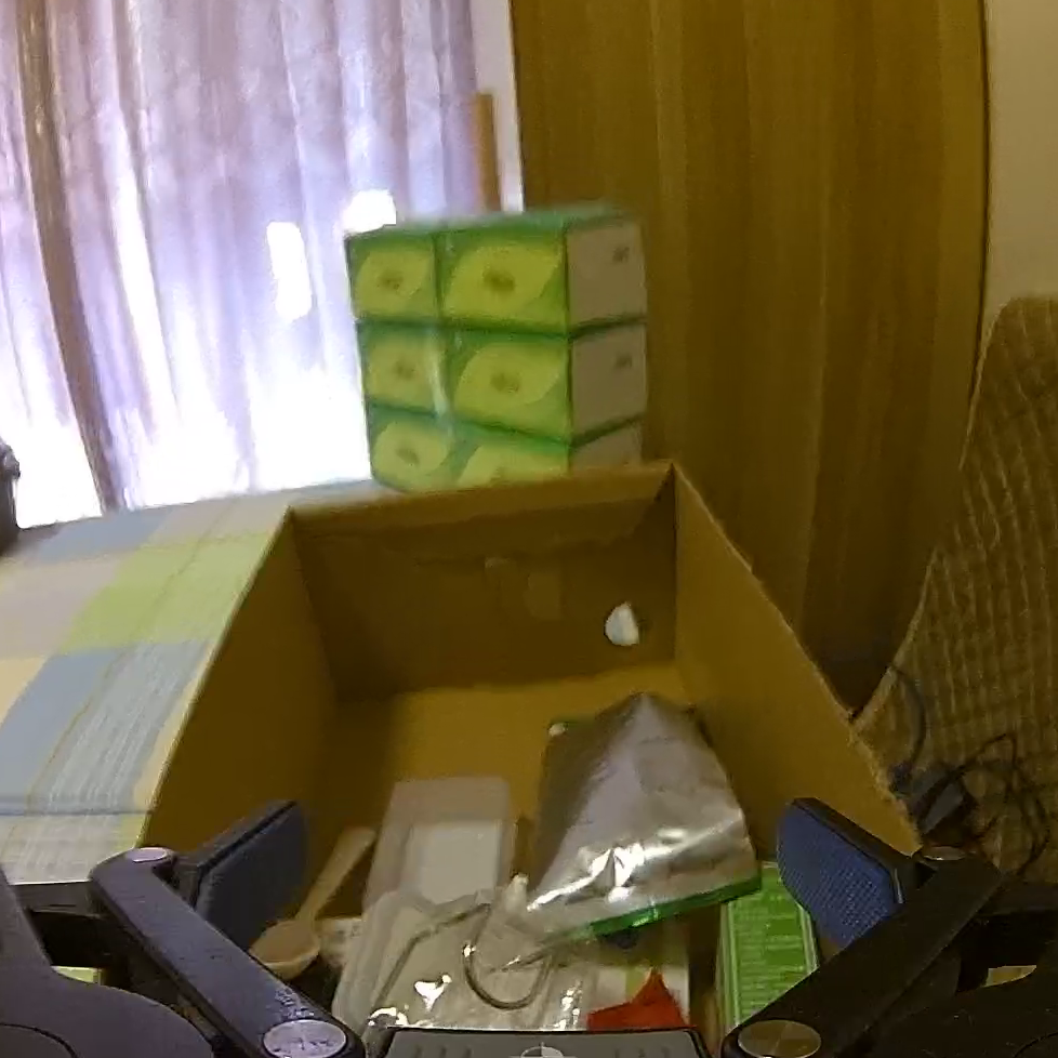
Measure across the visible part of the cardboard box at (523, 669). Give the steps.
Actual size ≈ 17.0 cm
Opposite edges: (517, 486), (529, 814)
Size in pixels = sqrt((529 - 517)^2 + (814 - 486)^2) = 328 px
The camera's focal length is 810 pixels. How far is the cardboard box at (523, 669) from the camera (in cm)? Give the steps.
Distance from the camera = focal length * actual size / size in pixels = 810 * 17.0 / 328 = 42.0 cm
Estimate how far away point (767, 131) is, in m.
0.665
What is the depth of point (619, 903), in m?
0.258
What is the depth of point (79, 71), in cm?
115.0
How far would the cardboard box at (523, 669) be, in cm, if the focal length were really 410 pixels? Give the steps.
Distance from the camera = focal length * actual size / size in pixels = 410 * 17.0 / 328 = 21.2 cm
